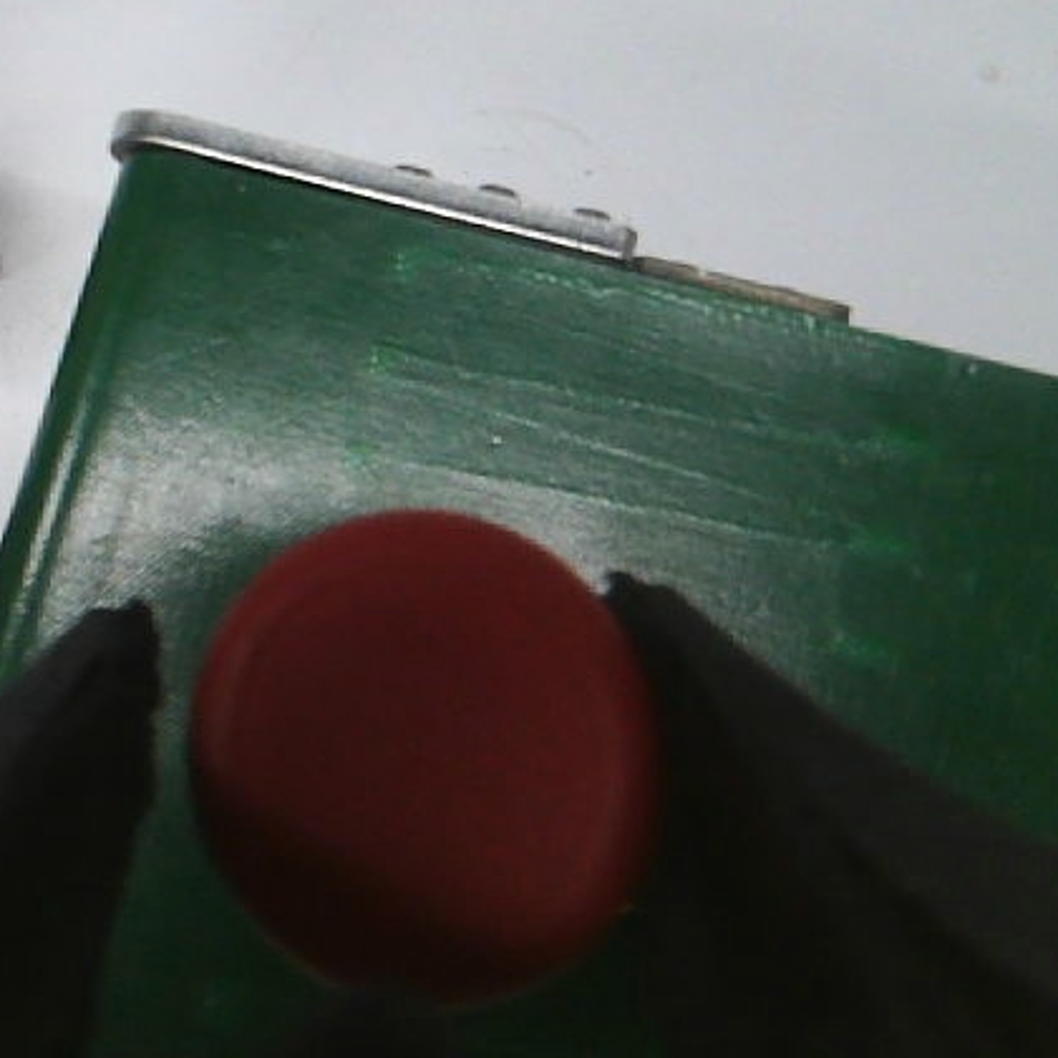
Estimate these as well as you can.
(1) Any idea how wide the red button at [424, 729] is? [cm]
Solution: 3.8 centimeters.
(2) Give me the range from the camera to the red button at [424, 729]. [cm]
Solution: 9.8 centimeters.
